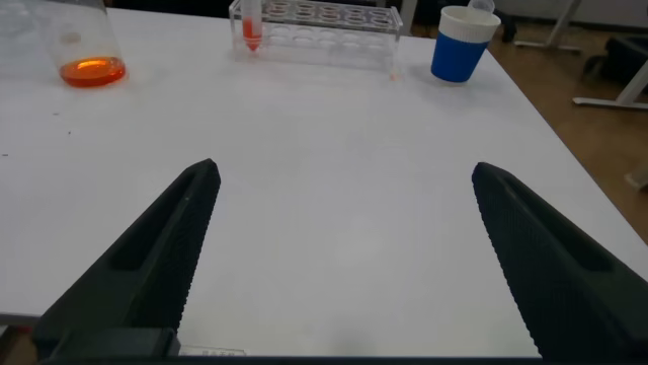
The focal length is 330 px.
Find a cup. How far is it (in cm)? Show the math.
Pixel: (71, 20)
Edges: (47, 48), (109, 27)
Size in pixels = sqrt((109 - 47)^2 + (48 - 27)^2) = 65 px
True size ≈ 7.2 cm
Depth = focal length * true size / size in pixels = 330 * 7.2 / 65 = 36.6 cm
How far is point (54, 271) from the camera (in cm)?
23.2
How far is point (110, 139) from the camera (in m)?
0.34
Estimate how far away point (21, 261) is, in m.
0.24
